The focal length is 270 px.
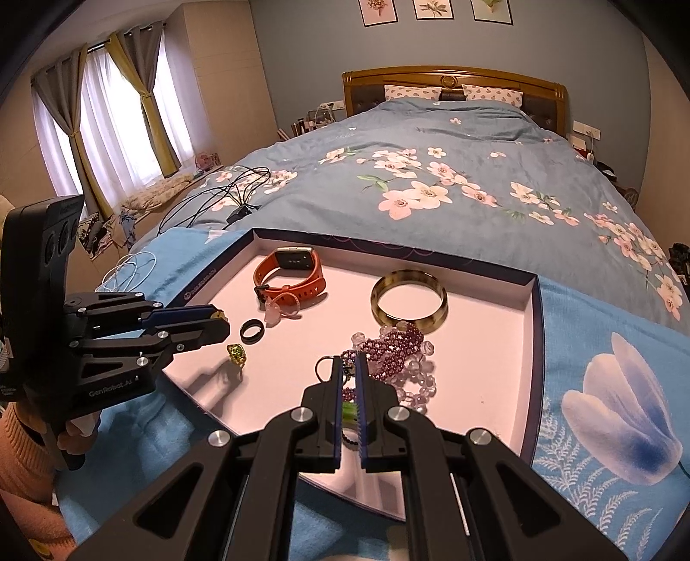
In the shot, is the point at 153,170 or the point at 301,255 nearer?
the point at 301,255

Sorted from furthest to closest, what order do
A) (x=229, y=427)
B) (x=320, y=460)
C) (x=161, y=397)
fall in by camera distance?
(x=161, y=397)
(x=229, y=427)
(x=320, y=460)

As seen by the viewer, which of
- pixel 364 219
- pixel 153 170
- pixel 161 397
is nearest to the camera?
pixel 161 397

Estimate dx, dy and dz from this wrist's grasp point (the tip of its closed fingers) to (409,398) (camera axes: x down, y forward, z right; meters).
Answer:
(0.026, 0.025, 0.038)

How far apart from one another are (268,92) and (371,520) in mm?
3217

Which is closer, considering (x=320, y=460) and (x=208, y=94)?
(x=320, y=460)

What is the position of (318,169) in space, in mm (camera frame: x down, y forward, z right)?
(-333, 624, -72)

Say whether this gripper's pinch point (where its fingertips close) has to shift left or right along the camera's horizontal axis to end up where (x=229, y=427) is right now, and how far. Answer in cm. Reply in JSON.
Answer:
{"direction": "left", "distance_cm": 8.2}

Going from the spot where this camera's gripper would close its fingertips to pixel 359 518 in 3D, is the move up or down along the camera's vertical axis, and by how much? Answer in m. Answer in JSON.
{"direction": "down", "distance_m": 0.082}

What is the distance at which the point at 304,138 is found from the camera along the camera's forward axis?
1.170 metres

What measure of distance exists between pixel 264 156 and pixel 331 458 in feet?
4.251

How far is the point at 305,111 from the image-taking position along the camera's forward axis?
2.178 meters

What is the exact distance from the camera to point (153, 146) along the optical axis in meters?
1.619

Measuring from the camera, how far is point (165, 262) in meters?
0.340

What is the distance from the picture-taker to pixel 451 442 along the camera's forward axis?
0.065 meters

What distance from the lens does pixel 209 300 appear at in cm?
25.5

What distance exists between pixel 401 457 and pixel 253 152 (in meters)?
1.408

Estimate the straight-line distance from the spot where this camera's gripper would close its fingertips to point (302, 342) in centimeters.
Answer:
7.9

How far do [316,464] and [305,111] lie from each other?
2.901m

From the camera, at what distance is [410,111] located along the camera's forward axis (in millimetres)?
1372

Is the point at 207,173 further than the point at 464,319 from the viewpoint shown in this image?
Yes

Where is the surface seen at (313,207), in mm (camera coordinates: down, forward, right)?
(-178, 492, -66)

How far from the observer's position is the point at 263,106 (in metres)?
2.172

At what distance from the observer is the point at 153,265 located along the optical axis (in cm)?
34.4

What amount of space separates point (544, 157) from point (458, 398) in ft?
3.776

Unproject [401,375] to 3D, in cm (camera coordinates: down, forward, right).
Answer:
(4.9, 16.2, 3.5)

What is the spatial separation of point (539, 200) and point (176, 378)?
31.28 inches
